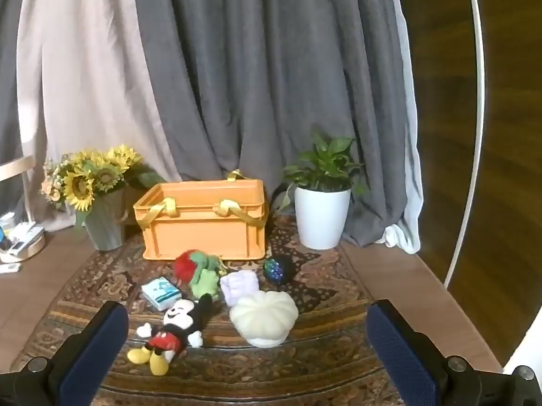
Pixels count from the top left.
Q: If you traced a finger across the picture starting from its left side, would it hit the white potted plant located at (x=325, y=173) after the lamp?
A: yes
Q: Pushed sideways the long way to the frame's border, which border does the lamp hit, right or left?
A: right
